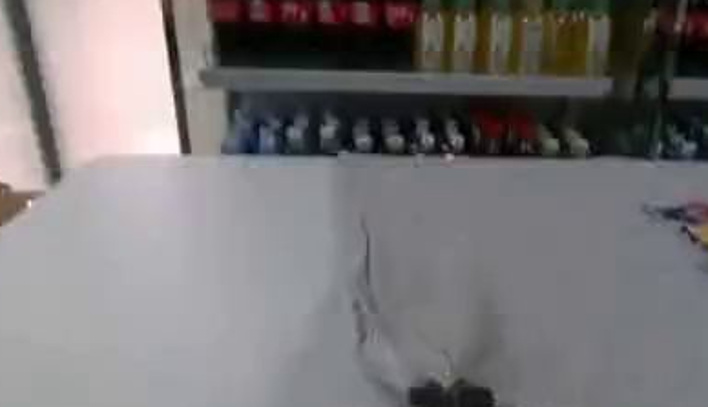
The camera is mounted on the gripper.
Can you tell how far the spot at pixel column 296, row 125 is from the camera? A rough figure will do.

around 1.46 m

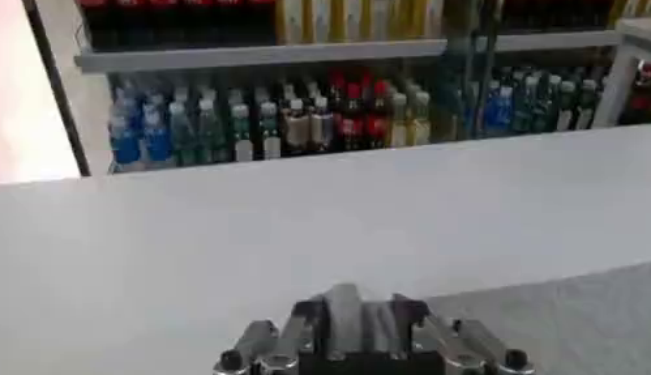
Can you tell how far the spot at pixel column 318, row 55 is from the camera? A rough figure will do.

around 1.07 m

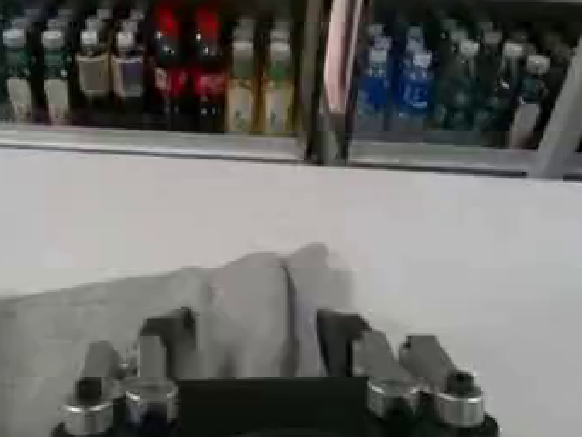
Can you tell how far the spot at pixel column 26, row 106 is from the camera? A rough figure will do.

around 1.07 m

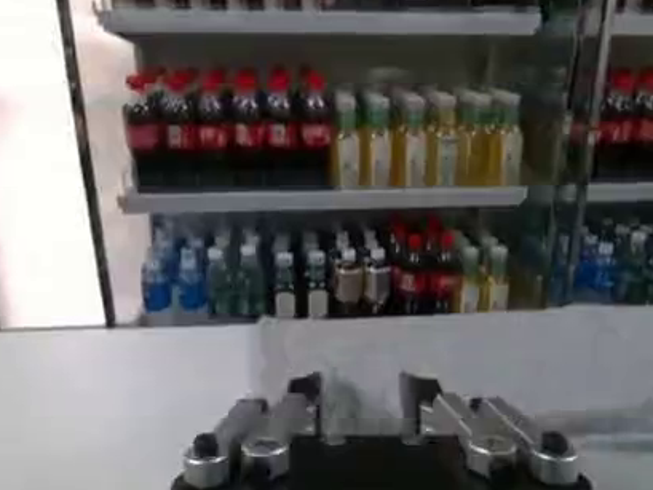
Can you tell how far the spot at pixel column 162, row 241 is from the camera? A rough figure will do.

around 1.30 m

